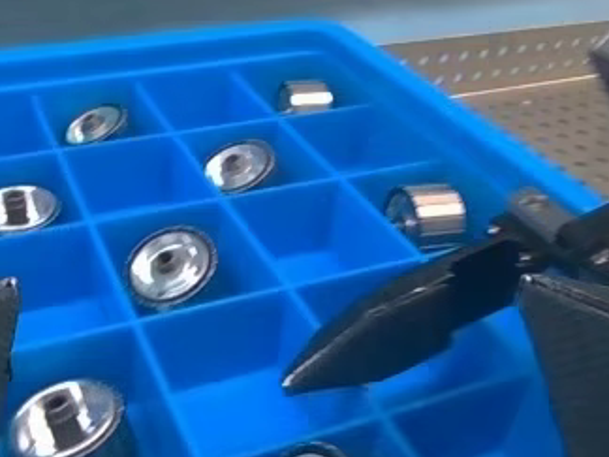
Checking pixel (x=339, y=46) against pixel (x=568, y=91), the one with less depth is pixel (x=339, y=46).
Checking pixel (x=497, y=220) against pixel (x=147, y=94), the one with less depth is pixel (x=497, y=220).
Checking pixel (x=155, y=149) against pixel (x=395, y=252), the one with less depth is pixel (x=395, y=252).
